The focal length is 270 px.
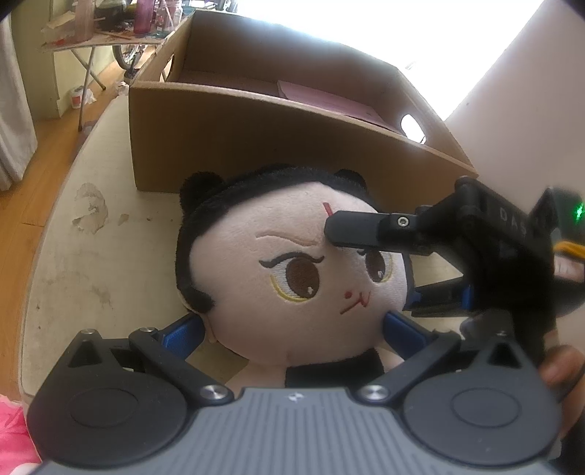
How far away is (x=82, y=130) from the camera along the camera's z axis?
2.839ft

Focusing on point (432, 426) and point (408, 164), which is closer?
point (432, 426)

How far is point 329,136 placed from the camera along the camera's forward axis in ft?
0.768

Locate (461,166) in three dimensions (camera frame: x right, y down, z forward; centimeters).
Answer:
(20.3, -10.3, 28.5)

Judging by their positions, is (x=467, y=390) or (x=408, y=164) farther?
(x=408, y=164)

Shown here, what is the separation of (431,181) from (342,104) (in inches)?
9.58

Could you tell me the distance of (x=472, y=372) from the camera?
0.061 metres

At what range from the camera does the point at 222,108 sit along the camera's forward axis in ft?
0.634

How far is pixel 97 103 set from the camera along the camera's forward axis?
3.185ft

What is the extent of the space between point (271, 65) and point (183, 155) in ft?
0.986

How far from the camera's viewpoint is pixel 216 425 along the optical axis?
0.048 m

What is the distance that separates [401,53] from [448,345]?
76.57 inches

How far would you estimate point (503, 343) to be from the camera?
7.2 cm

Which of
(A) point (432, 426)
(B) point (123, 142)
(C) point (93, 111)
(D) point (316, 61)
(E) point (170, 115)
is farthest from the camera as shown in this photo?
(C) point (93, 111)

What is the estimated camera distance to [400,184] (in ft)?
1.003

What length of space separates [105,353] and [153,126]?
18.6cm

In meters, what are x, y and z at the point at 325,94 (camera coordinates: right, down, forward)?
(0.053, -0.287, 0.449)

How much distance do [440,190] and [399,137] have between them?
120 mm

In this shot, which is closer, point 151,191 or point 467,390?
point 467,390

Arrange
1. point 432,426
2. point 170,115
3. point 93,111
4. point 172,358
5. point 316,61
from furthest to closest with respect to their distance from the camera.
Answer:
1. point 93,111
2. point 316,61
3. point 170,115
4. point 172,358
5. point 432,426

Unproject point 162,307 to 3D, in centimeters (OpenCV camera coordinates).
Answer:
(-10.5, 4.5, 19.6)

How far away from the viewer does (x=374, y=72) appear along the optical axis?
0.426 meters

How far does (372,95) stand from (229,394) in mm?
557
